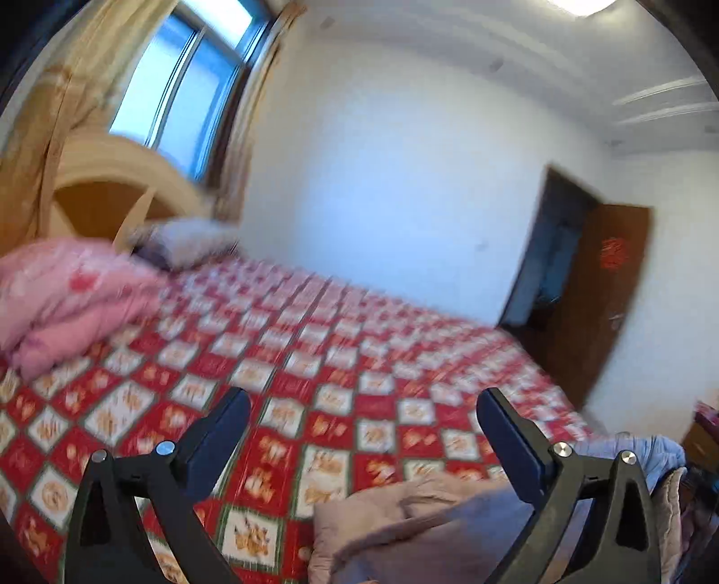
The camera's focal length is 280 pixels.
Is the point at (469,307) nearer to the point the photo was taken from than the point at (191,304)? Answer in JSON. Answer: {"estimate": false}
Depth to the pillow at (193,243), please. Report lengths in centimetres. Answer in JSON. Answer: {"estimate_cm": 104}
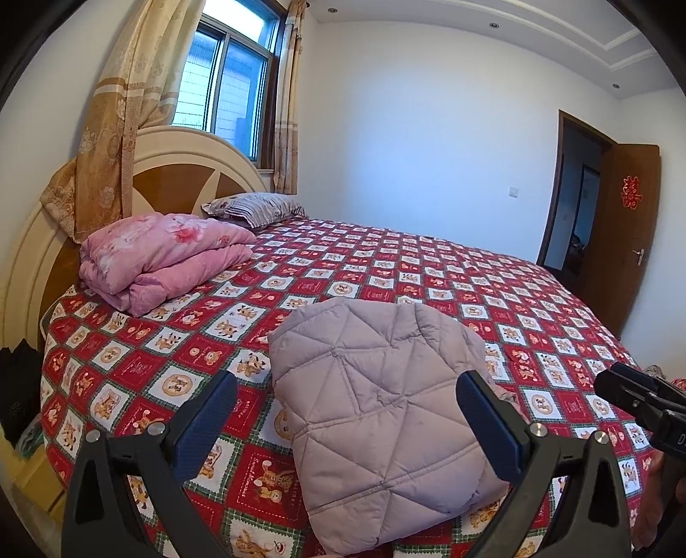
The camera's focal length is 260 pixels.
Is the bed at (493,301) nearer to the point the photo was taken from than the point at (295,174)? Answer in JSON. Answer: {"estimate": true}
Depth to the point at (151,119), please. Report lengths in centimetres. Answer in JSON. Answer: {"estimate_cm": 70}
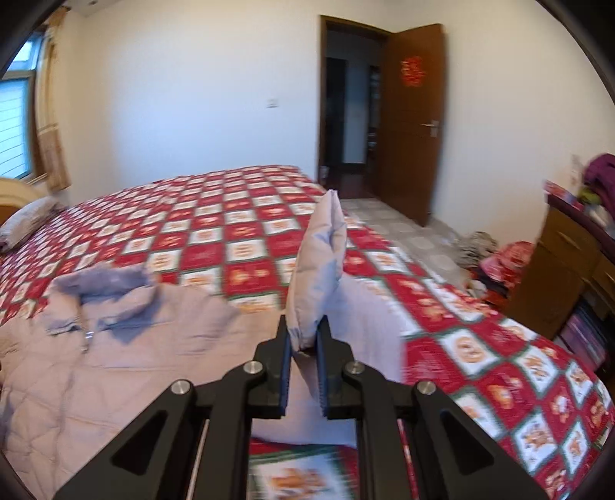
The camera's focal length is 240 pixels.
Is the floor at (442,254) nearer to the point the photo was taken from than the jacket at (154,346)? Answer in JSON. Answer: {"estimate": false}
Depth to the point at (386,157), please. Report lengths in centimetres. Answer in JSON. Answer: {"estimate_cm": 237}
